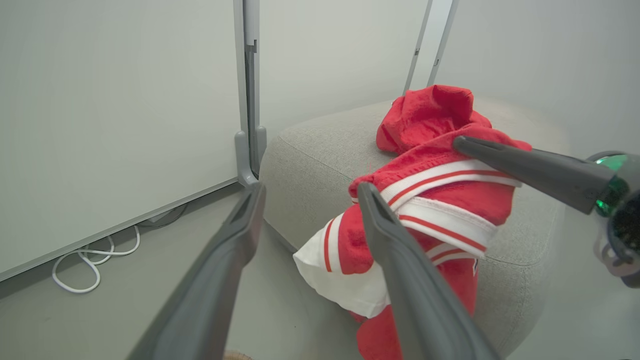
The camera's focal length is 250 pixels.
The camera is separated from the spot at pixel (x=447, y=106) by 40.0 cm.
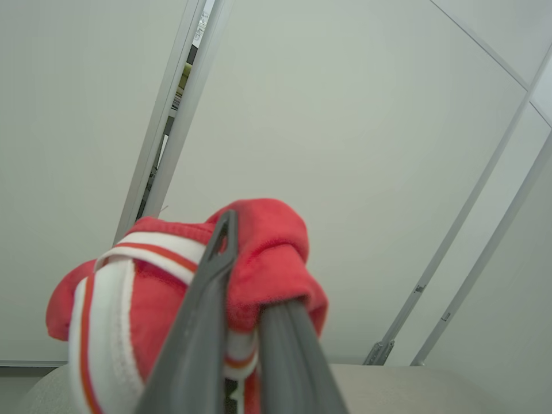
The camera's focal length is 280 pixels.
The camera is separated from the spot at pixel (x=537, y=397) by 79.7 cm.
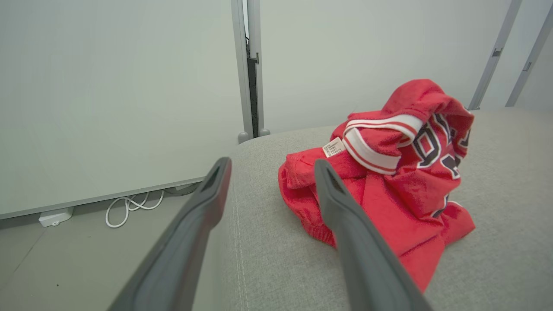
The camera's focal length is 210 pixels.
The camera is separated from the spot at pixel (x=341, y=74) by 73.6 cm.
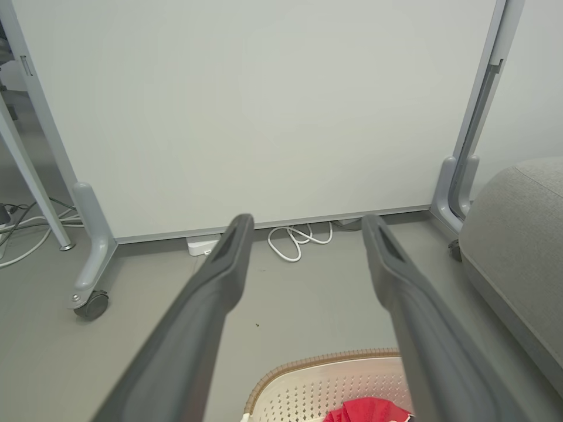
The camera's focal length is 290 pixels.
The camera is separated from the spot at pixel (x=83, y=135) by 63.9 cm.
